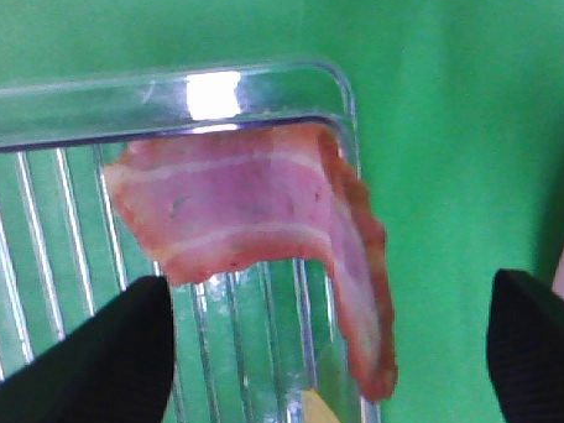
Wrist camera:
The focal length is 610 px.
Query: Work out how far left or right the bacon strip at pixel (214, 202) is from the claw. Measure in centimeters. Use signs: + is left.
Result: 3.3
Query: How far ahead, along the approach direction, is the bacon strip at pixel (214, 202) from the gripper fingers (centimeters)?
Result: 6.2
